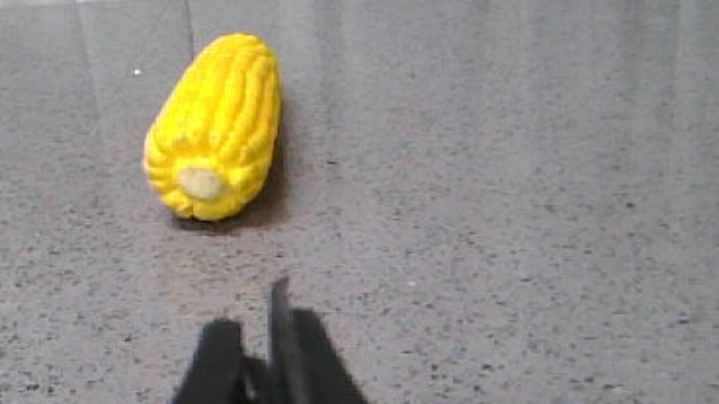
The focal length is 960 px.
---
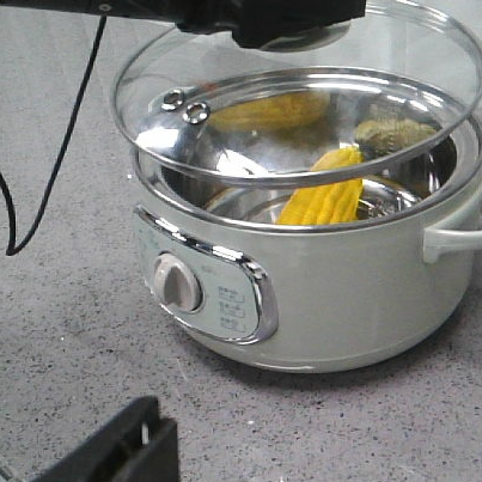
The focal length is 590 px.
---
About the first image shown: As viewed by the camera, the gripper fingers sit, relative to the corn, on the right.
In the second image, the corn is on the right.
